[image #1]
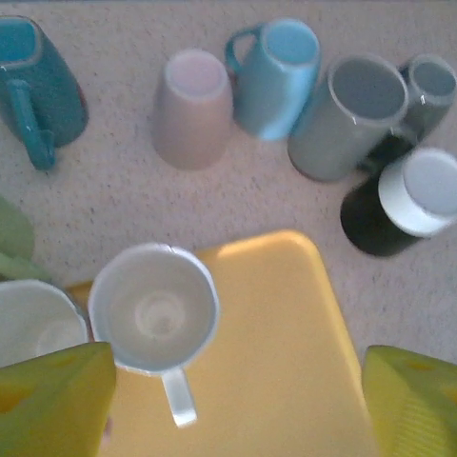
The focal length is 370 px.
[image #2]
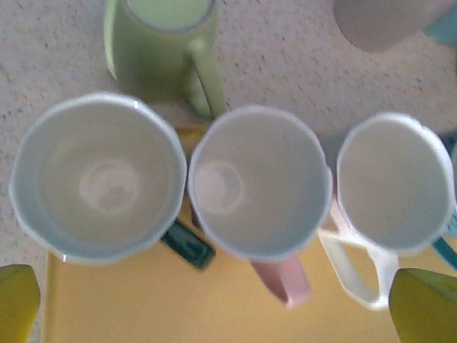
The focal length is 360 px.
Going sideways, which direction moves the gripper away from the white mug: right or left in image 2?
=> left
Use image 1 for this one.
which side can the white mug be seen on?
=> left
